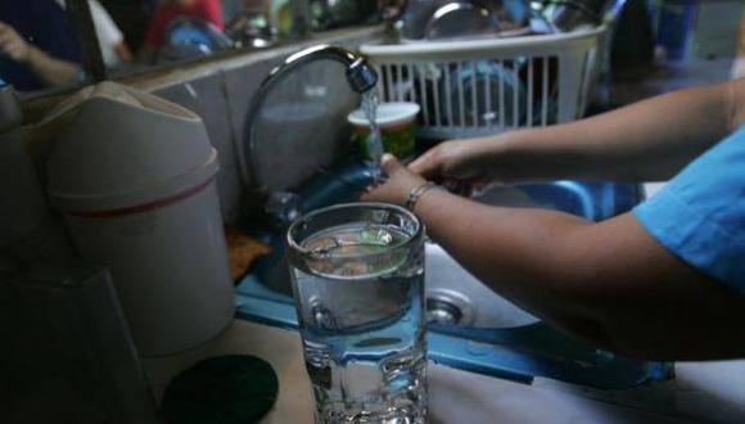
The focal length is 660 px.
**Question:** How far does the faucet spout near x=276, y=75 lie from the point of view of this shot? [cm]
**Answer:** Looks like 83.2 cm.

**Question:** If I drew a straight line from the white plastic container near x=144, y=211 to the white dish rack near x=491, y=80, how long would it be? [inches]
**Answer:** Roughly 27.5 in.

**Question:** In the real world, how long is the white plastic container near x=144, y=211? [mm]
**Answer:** Estimated 260 mm.

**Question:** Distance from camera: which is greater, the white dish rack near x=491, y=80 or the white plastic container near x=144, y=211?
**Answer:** The white dish rack, I'd say.

